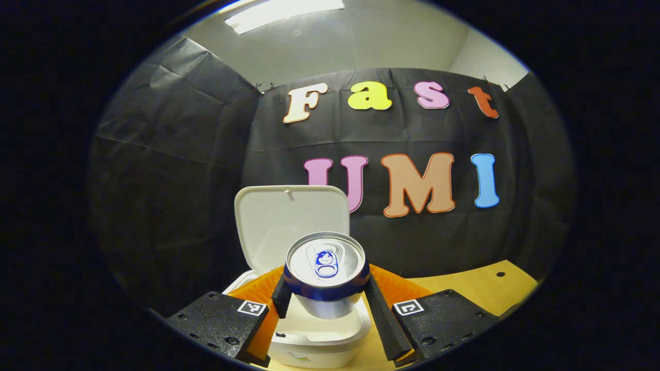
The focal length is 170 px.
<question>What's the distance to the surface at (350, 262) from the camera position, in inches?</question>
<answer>About 4 in</answer>
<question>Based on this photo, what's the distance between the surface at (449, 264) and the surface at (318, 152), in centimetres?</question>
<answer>About 93 cm</answer>
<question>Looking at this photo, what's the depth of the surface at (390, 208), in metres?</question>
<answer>About 0.67 m</answer>
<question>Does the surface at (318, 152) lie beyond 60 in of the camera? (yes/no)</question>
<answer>No</answer>
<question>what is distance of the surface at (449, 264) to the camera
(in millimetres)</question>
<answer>About 559 mm</answer>
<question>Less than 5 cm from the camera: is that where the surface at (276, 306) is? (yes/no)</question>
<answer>No</answer>
